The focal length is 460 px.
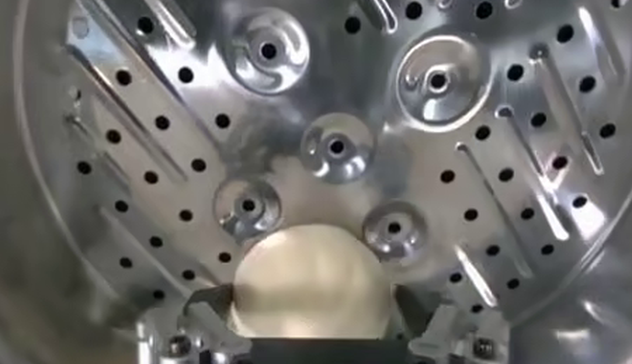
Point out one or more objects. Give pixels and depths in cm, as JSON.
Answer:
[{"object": "bun", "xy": [306, 287], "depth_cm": 22.3}]

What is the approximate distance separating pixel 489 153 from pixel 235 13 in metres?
0.127

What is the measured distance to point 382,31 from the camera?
0.619ft

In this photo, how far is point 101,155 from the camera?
21.1cm

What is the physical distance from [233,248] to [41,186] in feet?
0.308

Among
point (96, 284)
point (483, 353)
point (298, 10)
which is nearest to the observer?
point (483, 353)

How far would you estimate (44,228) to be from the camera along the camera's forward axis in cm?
20.7

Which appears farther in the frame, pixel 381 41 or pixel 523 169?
pixel 523 169

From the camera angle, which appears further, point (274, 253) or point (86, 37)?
point (274, 253)

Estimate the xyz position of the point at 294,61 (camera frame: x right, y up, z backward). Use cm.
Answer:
(-0.9, 5.0, -19.2)

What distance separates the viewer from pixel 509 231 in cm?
22.9

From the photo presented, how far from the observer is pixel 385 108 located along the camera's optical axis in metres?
0.201

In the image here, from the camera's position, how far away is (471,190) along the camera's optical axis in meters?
0.219

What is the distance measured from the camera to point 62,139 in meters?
0.205

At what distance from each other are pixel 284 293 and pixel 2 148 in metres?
0.139

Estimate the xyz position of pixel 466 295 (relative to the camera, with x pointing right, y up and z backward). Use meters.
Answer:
(0.079, -0.060, -0.246)

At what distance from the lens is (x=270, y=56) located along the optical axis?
19.3 cm

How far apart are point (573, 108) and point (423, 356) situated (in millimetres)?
129
